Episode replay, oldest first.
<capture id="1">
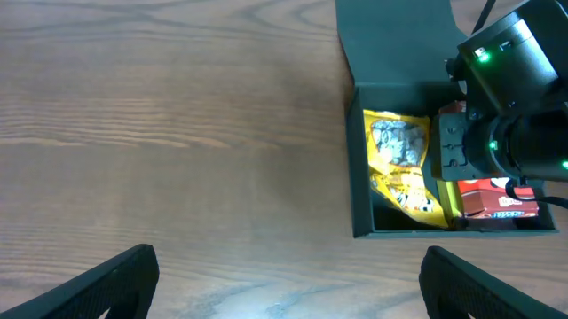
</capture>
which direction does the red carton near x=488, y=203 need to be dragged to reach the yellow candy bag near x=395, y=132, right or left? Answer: left
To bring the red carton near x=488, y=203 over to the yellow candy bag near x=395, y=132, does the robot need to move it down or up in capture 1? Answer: up
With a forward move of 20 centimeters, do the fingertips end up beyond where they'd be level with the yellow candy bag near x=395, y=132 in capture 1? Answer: No.
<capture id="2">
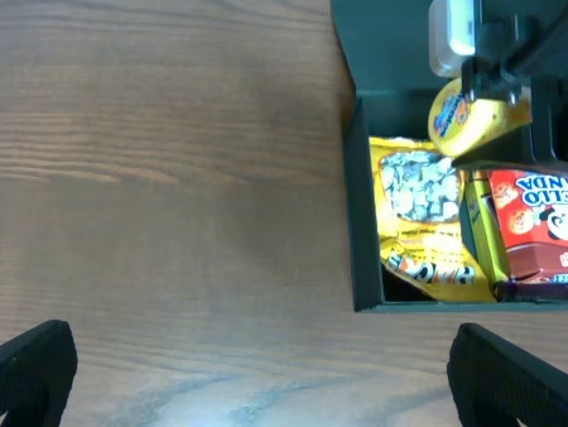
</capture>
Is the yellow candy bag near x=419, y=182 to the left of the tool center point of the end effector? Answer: No.
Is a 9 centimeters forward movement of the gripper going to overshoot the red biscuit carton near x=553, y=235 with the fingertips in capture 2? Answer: No.
